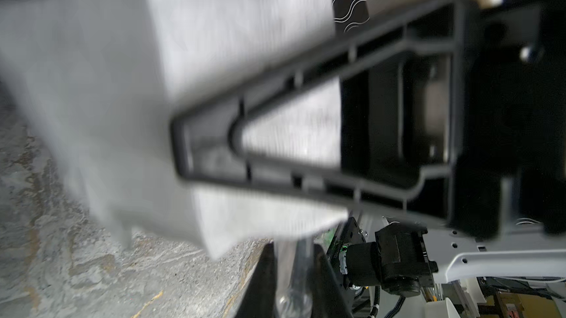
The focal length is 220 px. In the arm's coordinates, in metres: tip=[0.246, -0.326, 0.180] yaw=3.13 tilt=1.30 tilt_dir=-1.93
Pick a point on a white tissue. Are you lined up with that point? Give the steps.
White tissue: at (121, 100)
Going straight down, the gripper lands at: (134, 286)
Error right in the image: about -0.080 m
Error up in the image: about 0.023 m
Image right, in the arm's axes = (cos(yaw), sin(yaw)) = (cos(3.13), sin(3.13)) = (-1.000, 0.012)
Image up, in the arm's axes = (-sin(yaw), cos(yaw)) = (-0.012, -1.000)
Move = error right * image right + error up * image up = -0.080 * (-1.000, 0.012) + 0.023 * (-0.012, -1.000) = (0.080, -0.024) m
Target = tip + move = (0.246, -0.326) + (0.080, -0.024) = (0.326, -0.350) m
Distance to move = sqrt(0.080^2 + (-0.024)^2) = 0.084 m
Lined up (within 0.02 m)? 0.084 >= 0.02, so no
